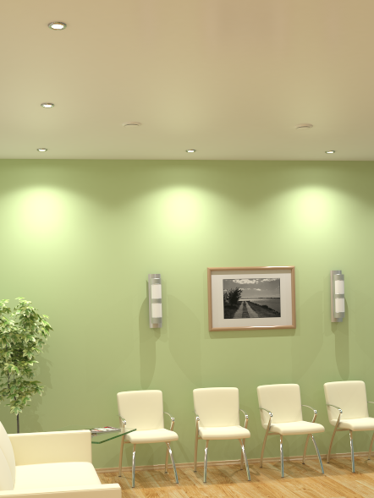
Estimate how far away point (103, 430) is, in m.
7.061
